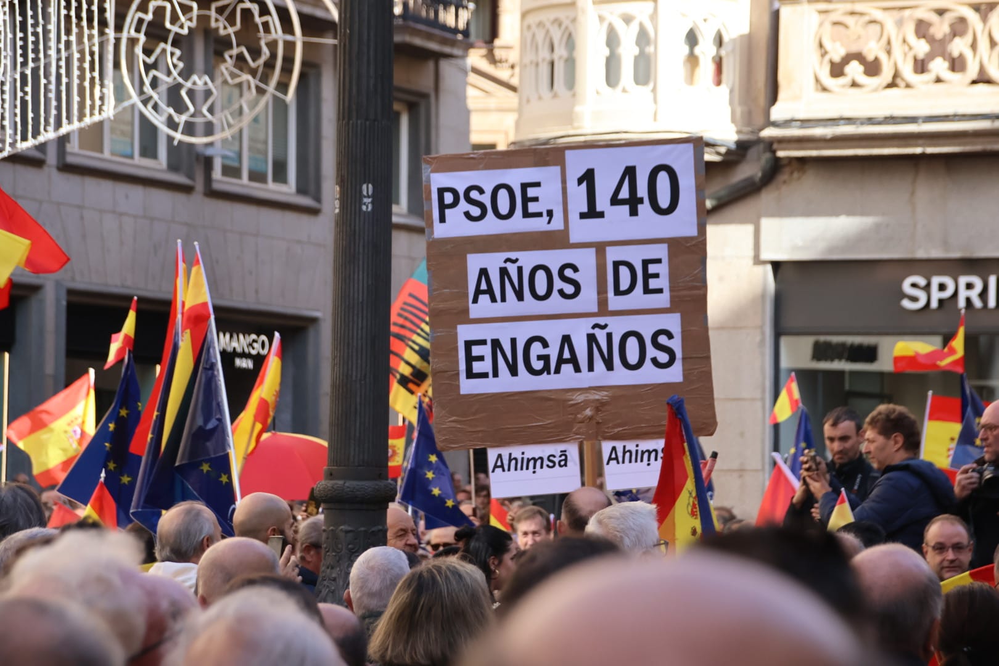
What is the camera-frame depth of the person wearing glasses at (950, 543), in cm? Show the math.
Edges: (943, 514), (943, 581)
Actual size across the view ~ 27.5 cm
Size in pixels = 581 - 514 = 67 px
Focal length ~ 3080 px
Depth = focal length * actual size / size in pixels = 3080 * 27.5 / 67 = 1264.2 cm
